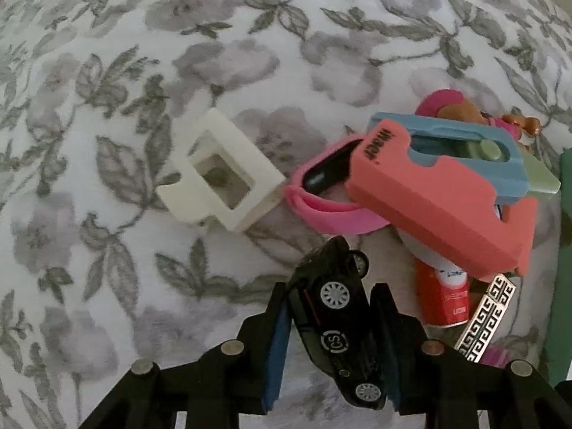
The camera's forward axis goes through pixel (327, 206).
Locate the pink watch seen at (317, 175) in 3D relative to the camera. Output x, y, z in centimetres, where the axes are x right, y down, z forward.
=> (-0.5, -1.9, 14.2)
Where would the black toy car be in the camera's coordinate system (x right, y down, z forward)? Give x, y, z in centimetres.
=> (0.0, 2.9, 10.0)
